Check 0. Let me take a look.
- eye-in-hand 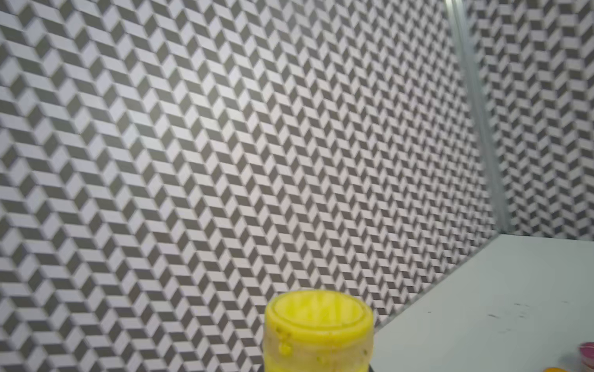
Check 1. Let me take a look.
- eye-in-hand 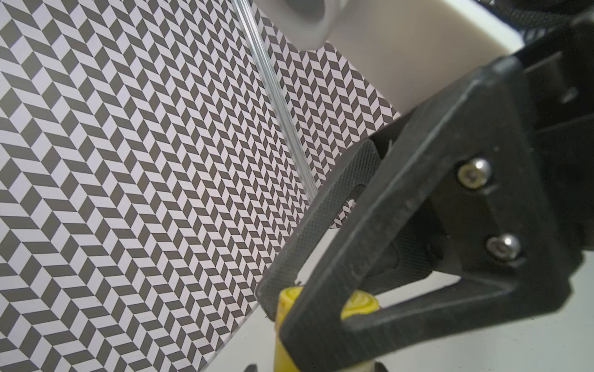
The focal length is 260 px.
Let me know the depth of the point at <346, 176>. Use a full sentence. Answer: The distance between the lens and the point at <346, 176> is 4.5 inches.
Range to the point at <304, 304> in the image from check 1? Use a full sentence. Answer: In camera coordinates, the point at <304, 304> in the image from check 1 has a depth of 2.6 inches.
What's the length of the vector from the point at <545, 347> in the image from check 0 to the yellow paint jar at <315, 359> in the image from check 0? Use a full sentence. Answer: The estimated distance from the yellow paint jar at <315, 359> in the image from check 0 to the point at <545, 347> in the image from check 0 is 20.6 inches.
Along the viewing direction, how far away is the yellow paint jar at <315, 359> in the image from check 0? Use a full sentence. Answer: Looking through the camera, the yellow paint jar at <315, 359> in the image from check 0 is about 2.7 inches away.
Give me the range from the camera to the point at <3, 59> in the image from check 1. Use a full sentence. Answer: The camera's distance to the point at <3, 59> in the image from check 1 comes out to 15.1 inches.
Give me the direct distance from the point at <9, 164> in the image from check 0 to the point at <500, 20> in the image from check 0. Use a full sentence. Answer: The point at <9, 164> in the image from check 0 and the point at <500, 20> in the image from check 0 sit about 37.7 inches from each other.
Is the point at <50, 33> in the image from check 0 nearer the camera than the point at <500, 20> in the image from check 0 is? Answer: Yep
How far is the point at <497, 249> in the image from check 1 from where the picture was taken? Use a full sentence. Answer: Seen from the camera, the point at <497, 249> in the image from check 1 lies at a depth of 2.8 inches.
